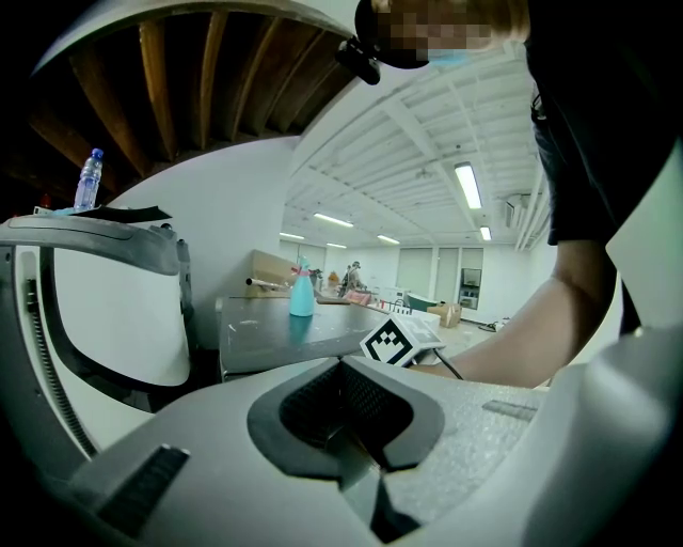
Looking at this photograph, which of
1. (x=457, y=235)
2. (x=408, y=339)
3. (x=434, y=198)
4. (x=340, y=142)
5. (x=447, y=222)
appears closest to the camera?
(x=408, y=339)

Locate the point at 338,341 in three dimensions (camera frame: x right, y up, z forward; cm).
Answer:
(-0.2, -15.9, 35.5)

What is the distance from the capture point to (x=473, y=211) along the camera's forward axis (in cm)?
290.2

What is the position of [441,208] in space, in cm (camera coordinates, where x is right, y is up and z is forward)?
(227.0, 143.8, 309.7)

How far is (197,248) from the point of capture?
3.830ft

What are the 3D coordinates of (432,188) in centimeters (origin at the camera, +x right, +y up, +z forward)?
(171.0, 155.6, 250.8)

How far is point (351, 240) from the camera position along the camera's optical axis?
16.616 ft

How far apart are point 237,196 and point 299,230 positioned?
3.729m

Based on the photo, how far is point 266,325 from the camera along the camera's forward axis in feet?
1.293

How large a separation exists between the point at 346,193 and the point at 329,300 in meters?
3.103

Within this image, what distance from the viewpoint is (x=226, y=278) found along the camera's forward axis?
1.379 metres

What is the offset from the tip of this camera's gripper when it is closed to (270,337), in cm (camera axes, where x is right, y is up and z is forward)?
(-16.3, -9.0, 21.9)

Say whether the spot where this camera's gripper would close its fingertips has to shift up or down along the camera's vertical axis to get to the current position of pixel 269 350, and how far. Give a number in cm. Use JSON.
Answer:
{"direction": "down", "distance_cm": 9.4}

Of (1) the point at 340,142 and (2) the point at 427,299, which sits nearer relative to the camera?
(1) the point at 340,142

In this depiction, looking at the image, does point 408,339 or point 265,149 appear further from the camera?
point 265,149

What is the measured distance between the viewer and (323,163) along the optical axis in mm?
2369

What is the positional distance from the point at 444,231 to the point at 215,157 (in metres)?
5.636

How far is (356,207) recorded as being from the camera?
12.830 ft

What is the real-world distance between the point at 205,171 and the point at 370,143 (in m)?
1.956

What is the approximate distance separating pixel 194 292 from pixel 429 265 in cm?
585.5

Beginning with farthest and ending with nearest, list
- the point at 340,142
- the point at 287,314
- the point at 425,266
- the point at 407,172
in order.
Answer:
the point at 425,266 > the point at 407,172 > the point at 340,142 > the point at 287,314

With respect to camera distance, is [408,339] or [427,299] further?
[427,299]

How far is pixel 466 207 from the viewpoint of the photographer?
2.587 meters

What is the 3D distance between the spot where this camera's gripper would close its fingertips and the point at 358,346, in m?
0.250

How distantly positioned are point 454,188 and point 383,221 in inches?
99.11

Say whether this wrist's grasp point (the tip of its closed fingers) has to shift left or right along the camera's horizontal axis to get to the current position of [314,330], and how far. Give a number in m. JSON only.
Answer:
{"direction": "left", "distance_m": 0.075}

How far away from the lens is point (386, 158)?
2.020 m
